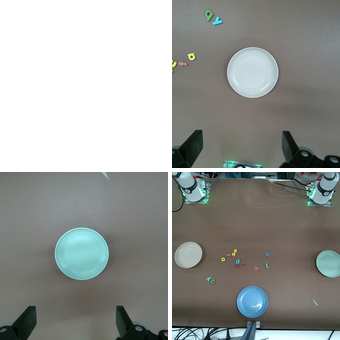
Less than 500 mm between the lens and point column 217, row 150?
no

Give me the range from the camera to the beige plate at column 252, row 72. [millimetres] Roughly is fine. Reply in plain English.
Its depth is about 544 mm.

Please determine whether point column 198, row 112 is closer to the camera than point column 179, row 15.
no

